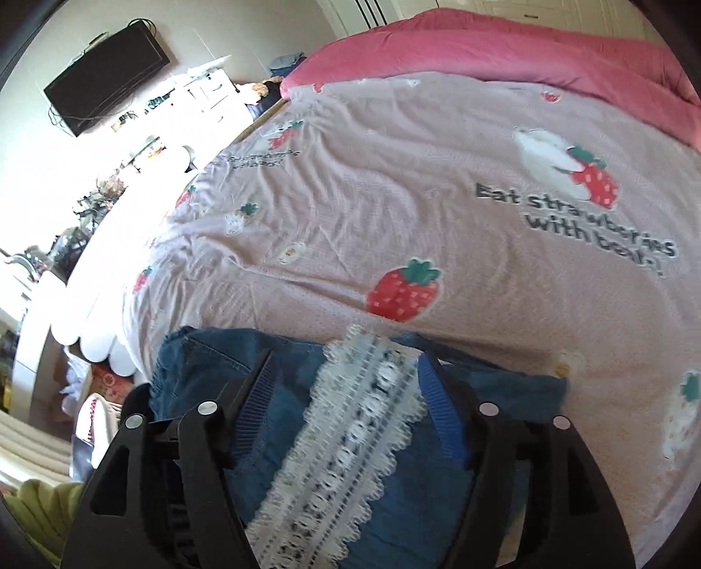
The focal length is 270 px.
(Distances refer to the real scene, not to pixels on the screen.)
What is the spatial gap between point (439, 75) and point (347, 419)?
2.121 feet

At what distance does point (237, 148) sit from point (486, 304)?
72.2 cm

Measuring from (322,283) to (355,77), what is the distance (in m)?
0.610

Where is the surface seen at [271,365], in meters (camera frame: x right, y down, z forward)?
(-0.031, 0.031, 0.103)

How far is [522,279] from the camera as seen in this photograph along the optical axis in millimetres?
191

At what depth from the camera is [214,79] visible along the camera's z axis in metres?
1.088

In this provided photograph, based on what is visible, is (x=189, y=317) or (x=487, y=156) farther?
(x=189, y=317)

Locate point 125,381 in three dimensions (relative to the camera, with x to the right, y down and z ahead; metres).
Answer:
(-1.200, 0.500, 1.013)

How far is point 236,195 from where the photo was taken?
0.452m

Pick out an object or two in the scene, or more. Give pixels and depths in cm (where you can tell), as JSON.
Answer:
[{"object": "pink strawberry bedspread", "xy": [394, 197], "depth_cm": 29.3}, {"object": "pants", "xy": [482, 394]}, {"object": "darker pink duvet", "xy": [504, 48]}, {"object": "wall TV", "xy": [105, 75]}, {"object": "lace strip", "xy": [351, 438]}]

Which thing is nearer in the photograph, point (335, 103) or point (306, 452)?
point (306, 452)

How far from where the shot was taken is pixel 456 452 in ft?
0.219

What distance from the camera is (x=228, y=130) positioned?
129.1 centimetres

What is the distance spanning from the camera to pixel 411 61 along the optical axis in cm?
45.2

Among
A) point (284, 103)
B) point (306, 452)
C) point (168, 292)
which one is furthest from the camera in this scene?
point (284, 103)

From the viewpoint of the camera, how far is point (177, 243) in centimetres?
44.7

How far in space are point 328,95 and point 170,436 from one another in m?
0.760

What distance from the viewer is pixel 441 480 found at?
0.124m
